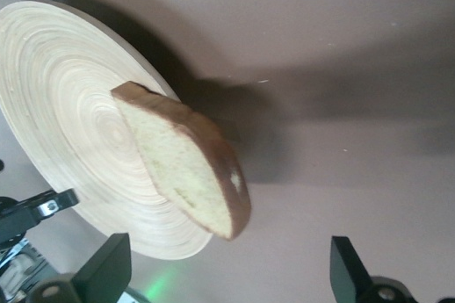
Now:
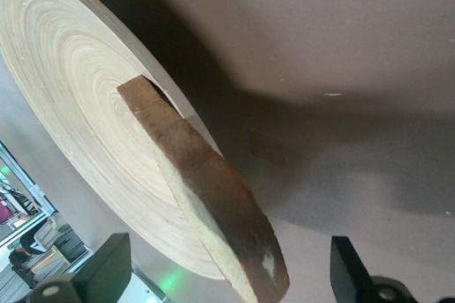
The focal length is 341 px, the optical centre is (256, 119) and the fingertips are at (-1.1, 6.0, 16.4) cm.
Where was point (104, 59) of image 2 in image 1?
[91, 76]
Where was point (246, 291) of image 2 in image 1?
[221, 213]
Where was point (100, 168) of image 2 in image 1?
[79, 185]
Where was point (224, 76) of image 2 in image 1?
[186, 74]
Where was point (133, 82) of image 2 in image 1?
[123, 86]
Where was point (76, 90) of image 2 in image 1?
[60, 113]
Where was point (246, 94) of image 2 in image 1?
[204, 82]
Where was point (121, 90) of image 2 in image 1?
[115, 91]
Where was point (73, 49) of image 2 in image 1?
[62, 73]
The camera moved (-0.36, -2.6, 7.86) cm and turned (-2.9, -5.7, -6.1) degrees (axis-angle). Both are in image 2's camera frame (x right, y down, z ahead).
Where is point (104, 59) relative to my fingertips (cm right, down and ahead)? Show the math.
Same point in image 1: (91, 76)
Lens distortion: small
Corrected for the turn = (91, 76) rotated by (2.9, 5.7, 6.1) degrees = (136, 45)
Disparity in x = 136 − 104 = 32 px
Pixels from centre = 136 − 256 = -120 px
Depth = (focal length × move right − pixels from centre × move ahead) / disparity = (341 × (-0.36) − (-120) × 7.86) / 32 = (-122.76 − (-943.2)) / 32 = 820.44 / 32 = 25.6 cm
Right of the camera = (x − centre x) × depth / focal length = (104 − 256) × 25.6 / 341 = -11.4 cm
Down from the camera = (y − centre y) × depth / focal length = (59 − 119) × 25.6 / 341 = -4.5 cm
From the fingertips = (right, down, depth) − fingertips = (-11.4, -4.5, 25.6) − (-1.1, 6.0, 16.4) = (-10.3, -10.5, 9.2) cm
Between the fingers? no
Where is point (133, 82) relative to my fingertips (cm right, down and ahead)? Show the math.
Same point in image 1: (123, 86)
Lens distortion: small
Corrected for the turn = (123, 86) rotated by (2.9, 5.7, 6.1) degrees = (165, 58)
Disparity in x = 165 − 133 = 32 px
Pixels from centre = 165 − 256 = -91 px
Depth = (focal length × move right − pixels from centre × move ahead) / disparity = (341 × (-0.36) − (-91) × 7.86) / 32 = (-122.76 − (-715.26)) / 32 = 592.5 / 32 = 18.5 cm
Right of the camera = (x − centre x) × depth / focal length = (133 − 256) × 18.5 / 341 = -6.7 cm
Down from the camera = (y − centre y) × depth / focal length = (82 − 119) × 18.5 / 341 = -2.0 cm
From the fingertips = (right, down, depth) − fingertips = (-6.7, -2.0, 18.5) − (-1.1, 6.0, 16.4) = (-5.6, -8.0, 2.1) cm
Between the fingers? no
